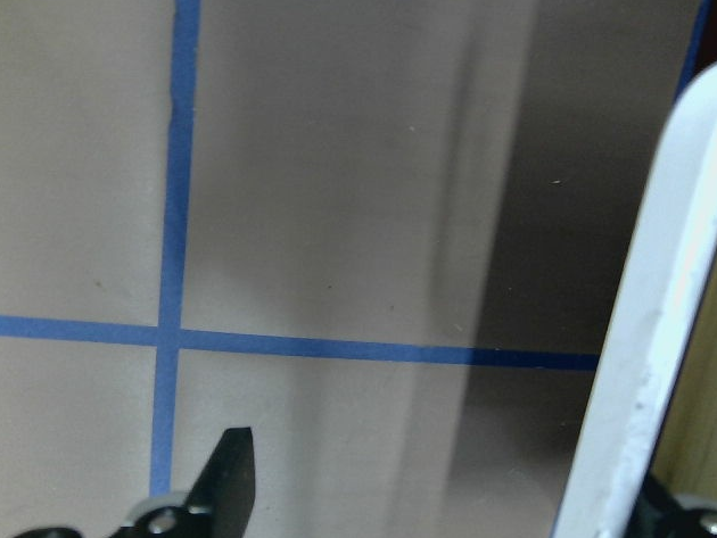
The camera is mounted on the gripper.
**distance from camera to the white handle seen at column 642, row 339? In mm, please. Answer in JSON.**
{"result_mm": 114}

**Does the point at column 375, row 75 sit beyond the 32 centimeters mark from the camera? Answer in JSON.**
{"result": false}

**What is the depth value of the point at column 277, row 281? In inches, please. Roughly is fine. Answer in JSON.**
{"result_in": 10}

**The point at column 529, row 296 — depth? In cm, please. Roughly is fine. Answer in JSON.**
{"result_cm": 29}

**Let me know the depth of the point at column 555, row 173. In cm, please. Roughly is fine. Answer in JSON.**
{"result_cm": 27}

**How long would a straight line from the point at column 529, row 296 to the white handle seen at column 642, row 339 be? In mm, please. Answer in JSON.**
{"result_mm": 178}

